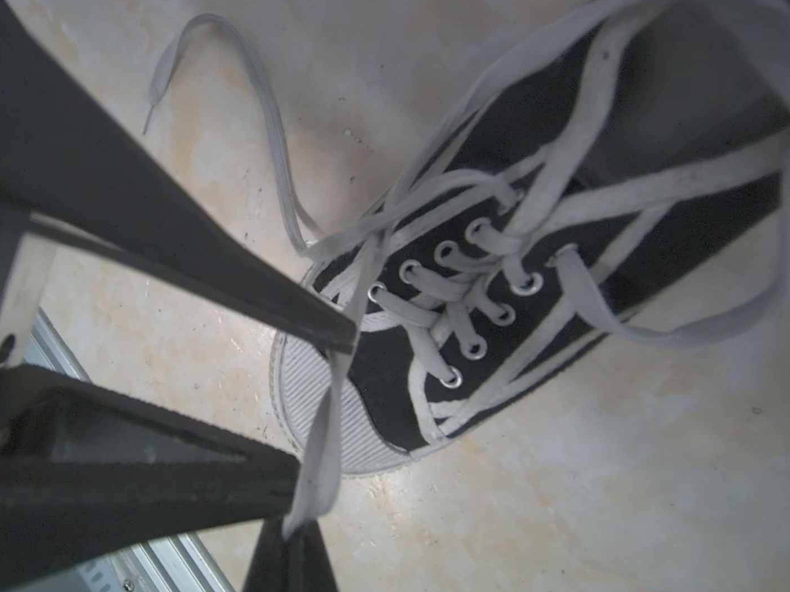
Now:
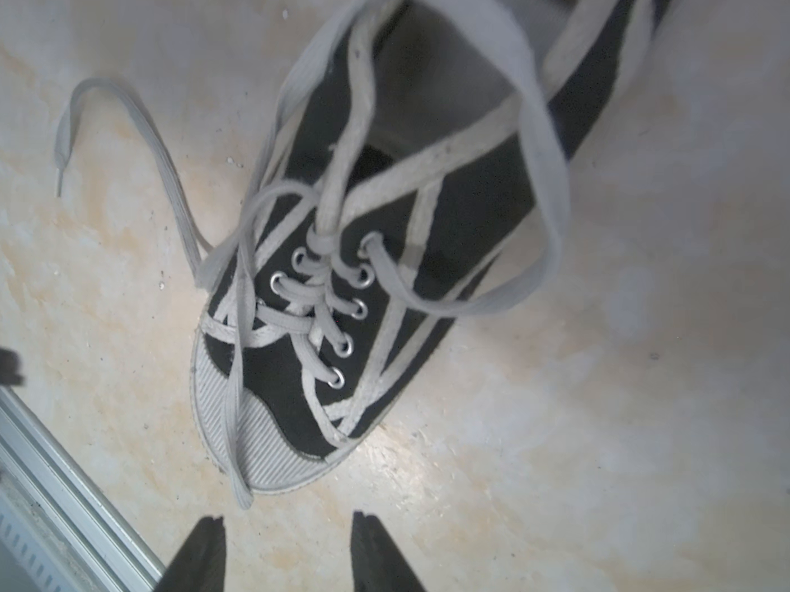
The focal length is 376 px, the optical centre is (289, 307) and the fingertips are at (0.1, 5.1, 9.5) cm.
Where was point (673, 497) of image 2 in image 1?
[739, 546]
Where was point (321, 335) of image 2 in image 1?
[447, 333]
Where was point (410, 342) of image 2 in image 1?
[554, 358]
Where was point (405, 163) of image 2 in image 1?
[640, 181]
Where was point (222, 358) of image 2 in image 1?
[324, 335]
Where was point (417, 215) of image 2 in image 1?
[624, 235]
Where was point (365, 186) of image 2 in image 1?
[588, 196]
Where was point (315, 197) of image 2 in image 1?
[505, 194]
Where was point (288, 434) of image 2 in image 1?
[377, 422]
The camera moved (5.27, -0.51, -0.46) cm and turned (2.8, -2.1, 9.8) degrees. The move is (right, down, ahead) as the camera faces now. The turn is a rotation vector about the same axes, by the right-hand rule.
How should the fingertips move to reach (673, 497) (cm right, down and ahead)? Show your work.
In image 1: (739, 546)
Lens distortion: small
Corrected for the turn = (739, 546) rotated by (-2.8, 2.1, -9.8) degrees = (827, 496)
Parallax in x = 827 - 673 = 154 px
Pixels from centre = 827 - 289 = 538 px
Depth = (focal length * move right - pixels from centre * move ahead) / parallax = (376 * 5.27 - 538 * (-0.46)) / 154 = (1981.52 - (-247.48)) / 154 = 2229 / 154 = 14.5 cm
Right of the camera: about 14.9 cm
Down from the camera: about 6.8 cm
Offset = (right, down, depth) - fingertips = (14.9, 6.8, 14.5) - (0.1, 5.1, 9.5) = (14.8, 1.7, 5.0) cm
Would closing now pinch that exact spot? no
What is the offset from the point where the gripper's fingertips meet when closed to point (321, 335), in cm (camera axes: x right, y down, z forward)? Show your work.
In image 1: (447, 333)
Lens distortion: small
Corrected for the turn = (447, 333) rotated by (-2.8, 2.1, -9.8) degrees = (468, 323)
Parallax in x = 468 - 321 = 147 px
Pixels from centre = 468 - 289 = 179 px
Depth = (focal length * move right - pixels from centre * move ahead) / parallax = (376 * 5.27 - 179 * (-0.46)) / 147 = (1981.52 - (-82.34)) / 147 = 2063.86 / 147 = 14.0 cm
Right of the camera = (x - centre x) * depth / focal length = (321 - 289) * 14.0 / 376 = 1.2 cm
Down from the camera = (y - centre y) * depth / focal length = (335 - 307) * 14.0 / 376 = 1.0 cm
Offset = (right, down, depth) - fingertips = (1.2, 1.0, 14.0) - (0.1, 5.1, 9.5) = (1.1, -4.1, 4.5) cm
Would closing now pinch that exact spot? no
